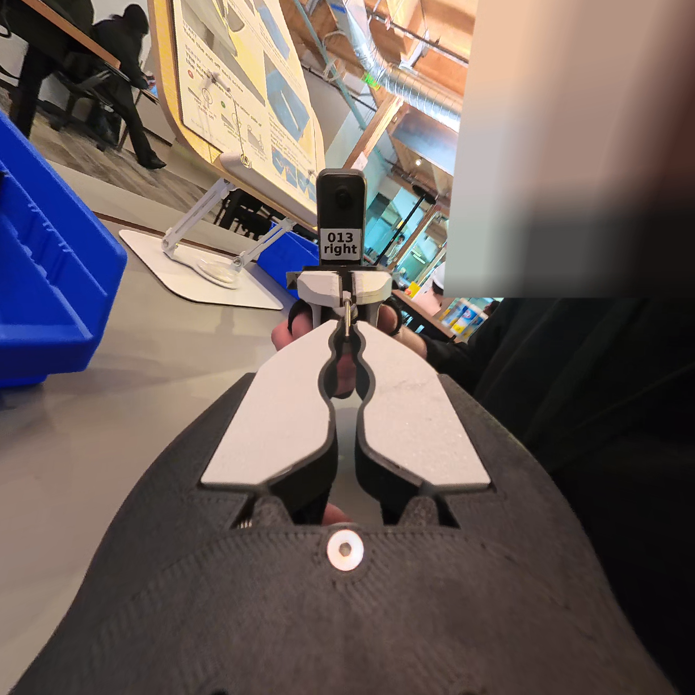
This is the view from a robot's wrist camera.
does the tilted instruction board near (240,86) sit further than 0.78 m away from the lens no
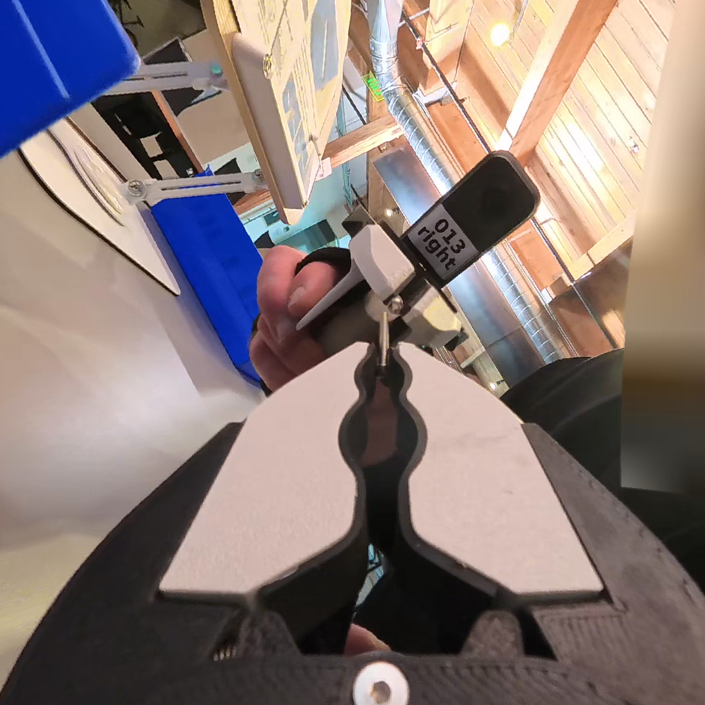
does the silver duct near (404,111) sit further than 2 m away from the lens yes
